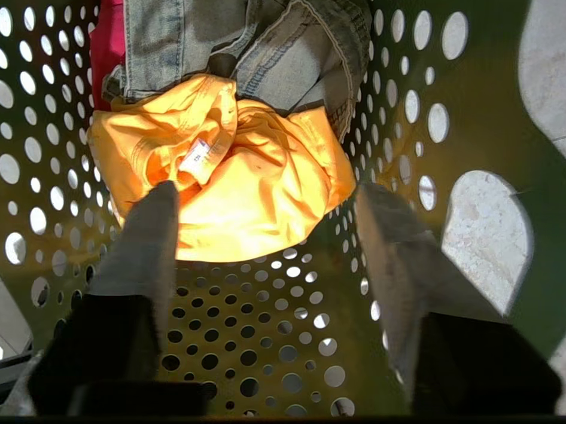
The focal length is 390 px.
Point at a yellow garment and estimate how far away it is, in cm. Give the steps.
Location: (262, 183)
Edges: (194, 76), (253, 258)
Apparent span = sqrt((253 - 194)**2 + (258 - 76)**2) = 191 px
True span ~ 16.5 cm
Depth = focal length * true span / apparent span = 390 * 16.5 / 191 = 33.7 cm
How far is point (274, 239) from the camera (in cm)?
34.8
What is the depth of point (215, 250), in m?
0.348
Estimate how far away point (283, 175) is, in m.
0.316
